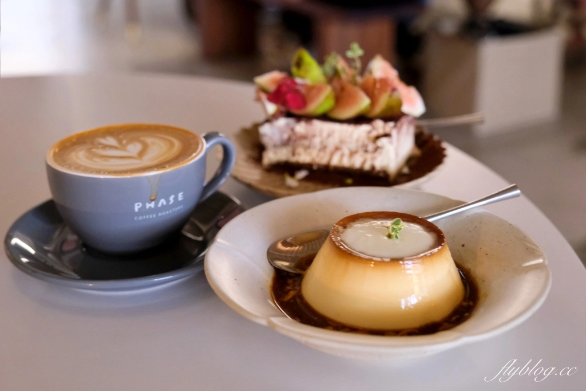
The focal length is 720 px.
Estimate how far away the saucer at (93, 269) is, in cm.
46.3
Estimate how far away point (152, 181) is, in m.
0.426
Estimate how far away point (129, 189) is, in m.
0.426
